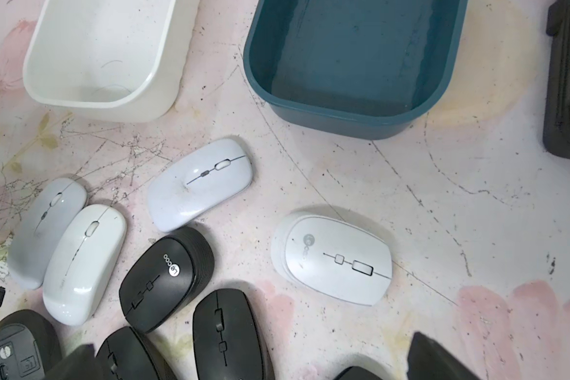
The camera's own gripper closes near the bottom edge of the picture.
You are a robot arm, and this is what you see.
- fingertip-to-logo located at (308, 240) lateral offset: 45 mm right
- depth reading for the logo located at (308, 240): 265 mm
